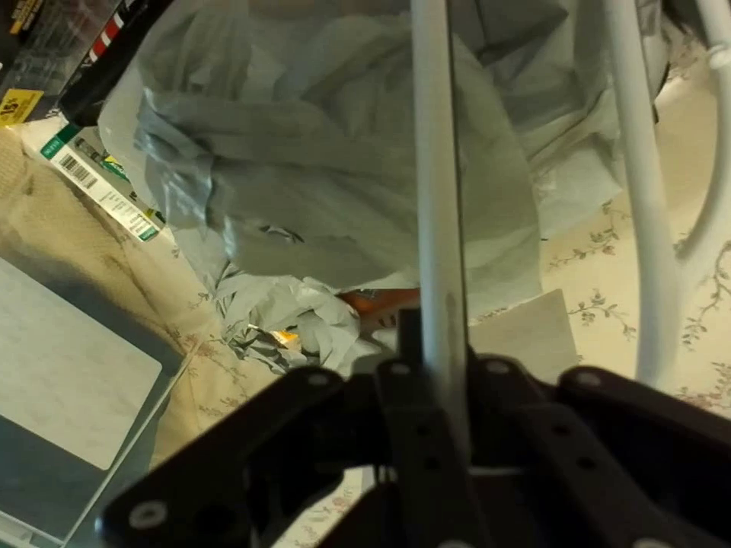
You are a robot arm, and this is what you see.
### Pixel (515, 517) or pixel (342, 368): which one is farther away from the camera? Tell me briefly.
The more distant is pixel (342, 368).

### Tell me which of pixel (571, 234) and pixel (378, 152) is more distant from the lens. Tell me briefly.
My answer is pixel (571, 234).

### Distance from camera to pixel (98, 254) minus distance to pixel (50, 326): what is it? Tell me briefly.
by 3.2 inches

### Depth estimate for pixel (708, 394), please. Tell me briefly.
I'd estimate 19.9 inches.

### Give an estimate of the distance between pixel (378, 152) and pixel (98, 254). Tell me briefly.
Just about 15.7 inches.

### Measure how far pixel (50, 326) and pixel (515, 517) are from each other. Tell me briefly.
16.1 inches or so.

